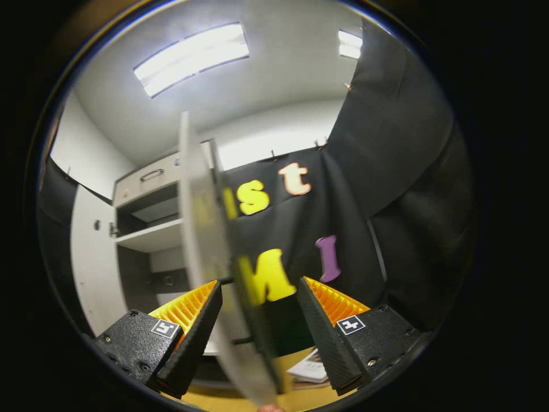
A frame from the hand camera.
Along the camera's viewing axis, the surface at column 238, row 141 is 112.8 centimetres out.
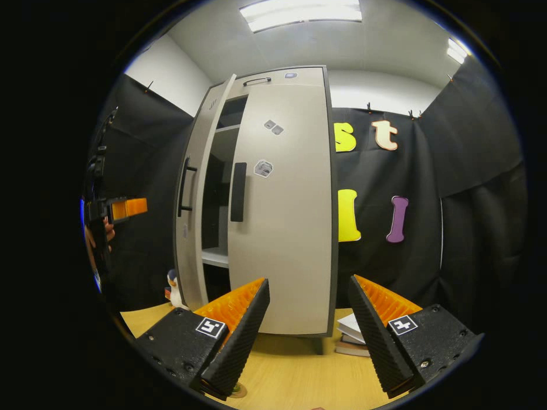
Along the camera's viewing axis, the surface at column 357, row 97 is 83.2 centimetres out.
